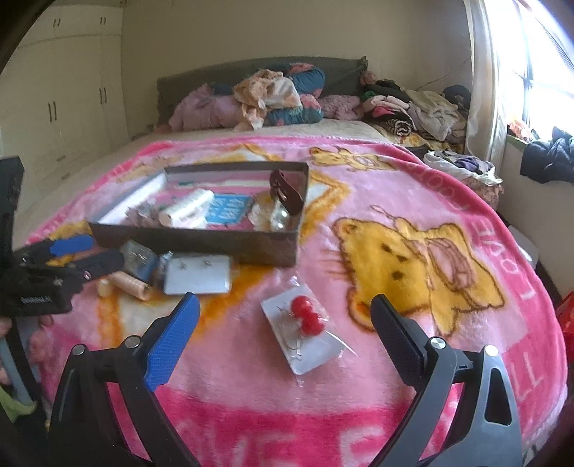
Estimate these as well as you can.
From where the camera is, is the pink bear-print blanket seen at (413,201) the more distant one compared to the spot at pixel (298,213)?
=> yes
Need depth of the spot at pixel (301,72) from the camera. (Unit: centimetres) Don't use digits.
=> one hundred fifteen centimetres
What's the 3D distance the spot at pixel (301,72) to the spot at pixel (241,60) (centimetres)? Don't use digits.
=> one hundred three centimetres
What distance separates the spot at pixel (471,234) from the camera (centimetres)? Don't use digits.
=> twenty-four centimetres
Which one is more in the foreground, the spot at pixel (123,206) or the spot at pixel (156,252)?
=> the spot at pixel (156,252)
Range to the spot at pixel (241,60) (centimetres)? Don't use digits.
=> one hundred sixty-seven centimetres
